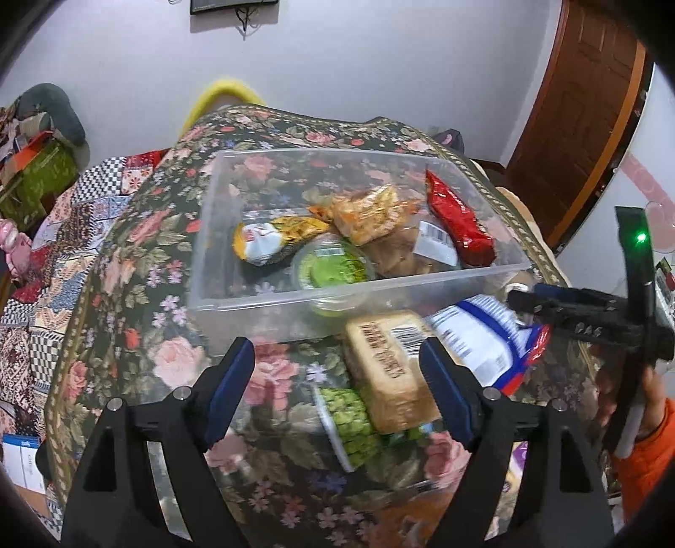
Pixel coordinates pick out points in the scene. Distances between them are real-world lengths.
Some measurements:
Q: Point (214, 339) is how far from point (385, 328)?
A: around 11.1 centimetres
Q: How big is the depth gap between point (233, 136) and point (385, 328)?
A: around 21.1 centimetres
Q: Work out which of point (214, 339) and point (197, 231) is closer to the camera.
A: point (214, 339)
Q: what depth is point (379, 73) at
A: around 108.1 centimetres
